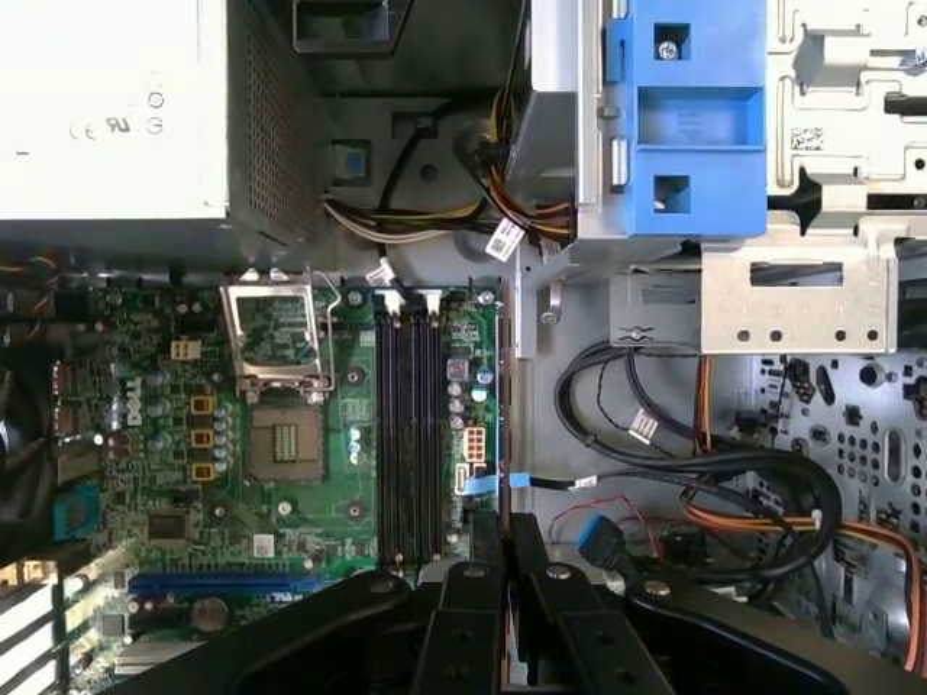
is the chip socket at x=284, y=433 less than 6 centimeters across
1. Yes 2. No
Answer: 1.
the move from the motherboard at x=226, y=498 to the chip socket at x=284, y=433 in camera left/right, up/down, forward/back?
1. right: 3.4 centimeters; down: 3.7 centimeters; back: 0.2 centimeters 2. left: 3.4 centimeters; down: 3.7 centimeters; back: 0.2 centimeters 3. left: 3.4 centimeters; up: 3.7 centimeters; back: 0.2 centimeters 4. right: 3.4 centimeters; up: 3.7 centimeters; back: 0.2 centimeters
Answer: 4.
